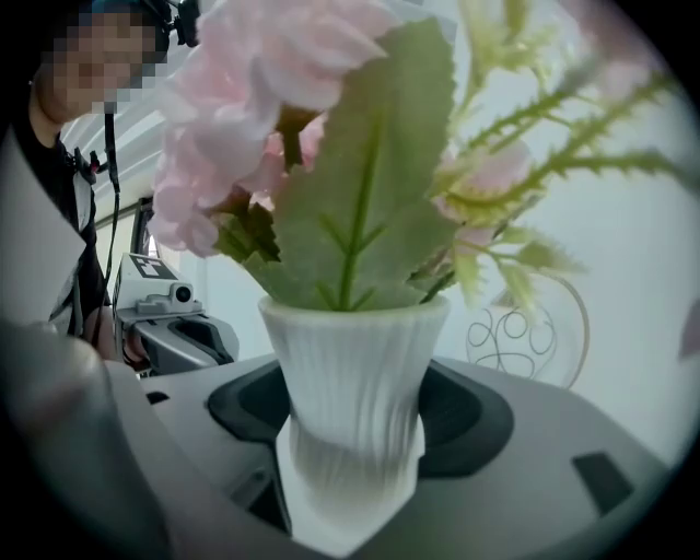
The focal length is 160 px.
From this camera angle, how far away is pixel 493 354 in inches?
5.93

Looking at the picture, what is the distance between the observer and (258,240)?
6.2 cm

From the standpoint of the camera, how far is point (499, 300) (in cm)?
18.2

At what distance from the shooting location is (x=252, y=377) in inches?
2.10

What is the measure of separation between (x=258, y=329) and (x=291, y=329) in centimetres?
64.5

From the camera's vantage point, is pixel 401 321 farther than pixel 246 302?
No

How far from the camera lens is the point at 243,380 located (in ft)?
0.167

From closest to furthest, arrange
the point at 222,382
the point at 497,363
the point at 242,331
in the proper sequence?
the point at 222,382 → the point at 497,363 → the point at 242,331

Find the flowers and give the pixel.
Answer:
(253, 98)

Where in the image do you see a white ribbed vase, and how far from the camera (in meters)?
(357,383), 0.055 meters

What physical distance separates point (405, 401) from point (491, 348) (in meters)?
0.172

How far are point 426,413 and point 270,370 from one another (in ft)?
0.258

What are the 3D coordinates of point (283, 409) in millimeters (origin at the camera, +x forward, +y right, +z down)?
(67, -36, 67)

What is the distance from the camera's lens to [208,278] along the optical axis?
54.8 cm

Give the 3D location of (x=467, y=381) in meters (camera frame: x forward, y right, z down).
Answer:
(0.051, 0.044, 0.040)

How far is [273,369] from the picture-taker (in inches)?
2.50

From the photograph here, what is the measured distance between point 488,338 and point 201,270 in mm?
873

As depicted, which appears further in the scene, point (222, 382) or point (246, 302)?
point (246, 302)

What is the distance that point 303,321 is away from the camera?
0.053m
